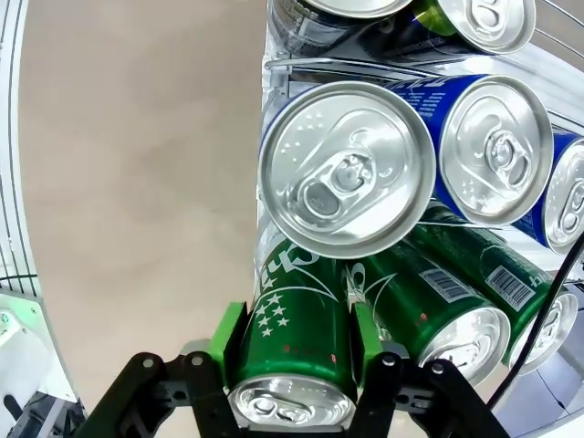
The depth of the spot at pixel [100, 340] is 28.1 centimetres.
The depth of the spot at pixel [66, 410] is 151.0 centimetres.
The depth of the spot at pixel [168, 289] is 26.2 centimetres.
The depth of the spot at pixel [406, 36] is 12.7 centimetres.
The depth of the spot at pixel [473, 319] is 11.5 centimetres.
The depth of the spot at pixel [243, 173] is 23.1 centimetres.
